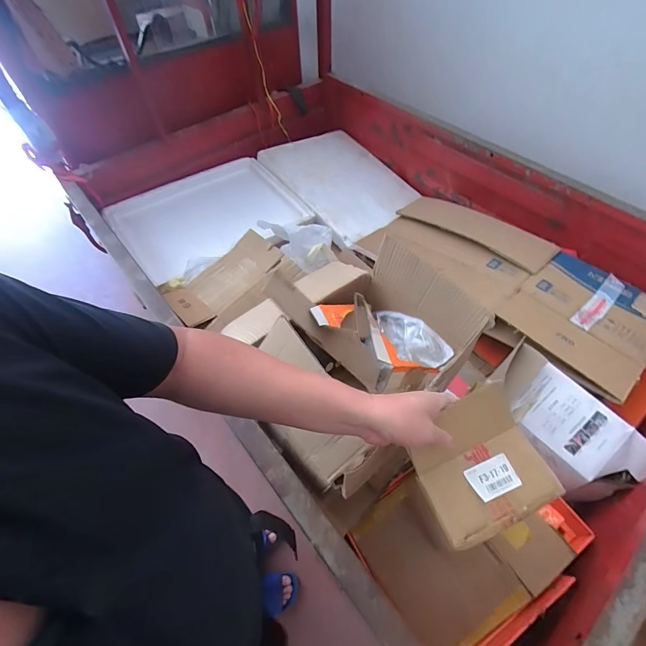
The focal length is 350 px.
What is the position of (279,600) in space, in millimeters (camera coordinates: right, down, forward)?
(-147, 927, 1160)

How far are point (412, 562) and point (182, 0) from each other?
7.175ft

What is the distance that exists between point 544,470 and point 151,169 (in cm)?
138.5

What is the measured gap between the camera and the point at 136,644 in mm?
211

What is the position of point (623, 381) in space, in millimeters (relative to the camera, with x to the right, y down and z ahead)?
(649, 126, 750)

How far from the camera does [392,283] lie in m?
0.736

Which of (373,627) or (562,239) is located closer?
(373,627)

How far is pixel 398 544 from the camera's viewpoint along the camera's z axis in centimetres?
66.8

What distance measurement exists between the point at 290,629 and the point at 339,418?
119.2 centimetres

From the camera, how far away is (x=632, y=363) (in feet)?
2.578

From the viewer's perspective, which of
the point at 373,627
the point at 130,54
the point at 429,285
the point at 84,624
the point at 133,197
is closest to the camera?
the point at 84,624

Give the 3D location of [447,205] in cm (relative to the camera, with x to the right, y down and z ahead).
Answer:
(42.0, -39.6, 116.8)

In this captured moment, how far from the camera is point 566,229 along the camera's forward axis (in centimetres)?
106.1

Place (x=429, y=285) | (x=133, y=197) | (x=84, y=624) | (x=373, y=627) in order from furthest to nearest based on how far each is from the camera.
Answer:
(x=133, y=197)
(x=429, y=285)
(x=373, y=627)
(x=84, y=624)

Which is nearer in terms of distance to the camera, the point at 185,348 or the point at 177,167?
the point at 185,348

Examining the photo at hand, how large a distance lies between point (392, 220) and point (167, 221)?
0.821 metres

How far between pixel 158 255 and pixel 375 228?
2.584 feet

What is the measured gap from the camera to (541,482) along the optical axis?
1.381 ft

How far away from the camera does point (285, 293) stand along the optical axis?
646 millimetres

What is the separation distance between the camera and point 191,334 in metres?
0.403

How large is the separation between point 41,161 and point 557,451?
147.4 cm

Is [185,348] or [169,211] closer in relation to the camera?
[185,348]

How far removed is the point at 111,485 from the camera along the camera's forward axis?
234mm
